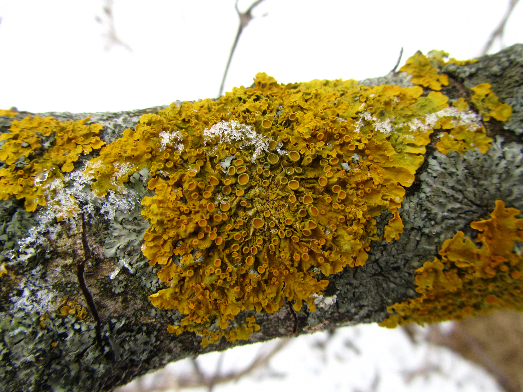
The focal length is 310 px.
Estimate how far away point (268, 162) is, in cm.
5.7
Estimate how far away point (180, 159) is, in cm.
5.6
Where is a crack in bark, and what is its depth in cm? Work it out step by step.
Position in the image: (82, 281)
Edge pixels: (81, 214), (98, 345)
Span in the image = sqrt((98 - 81)^2 + (345 - 214)^2) = 132 px
Physical span ≈ 2.3 cm
Distance from the camera = focal length * physical span / span in the image = 310 * 2.3 / 132 = 5.4 cm
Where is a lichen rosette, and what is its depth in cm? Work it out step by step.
Position in the image: (270, 189)
Edge pixels: (145, 245), (468, 111)
Span in the image = sqrt((468 - 145)^2 + (245 - 111)^2) = 350 px
Physical span ≈ 6.3 cm
Distance from the camera = focal length * physical span / span in the image = 310 * 6.3 / 350 = 5.6 cm
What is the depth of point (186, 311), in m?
0.056
